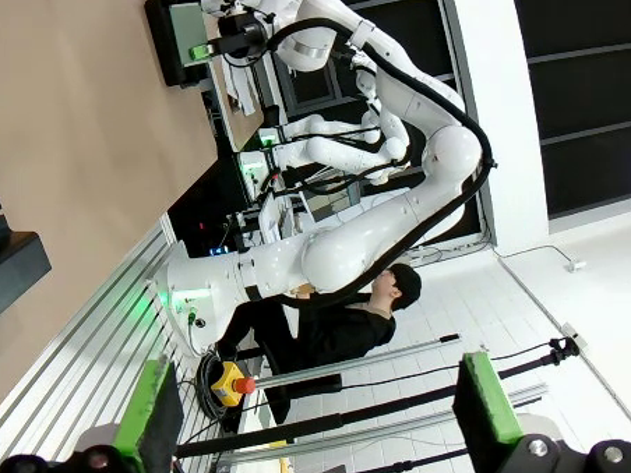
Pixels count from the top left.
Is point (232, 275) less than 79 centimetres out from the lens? Nope
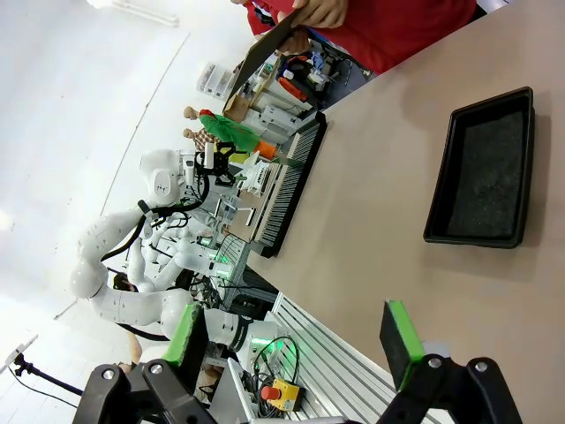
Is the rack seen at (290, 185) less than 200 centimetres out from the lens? Yep
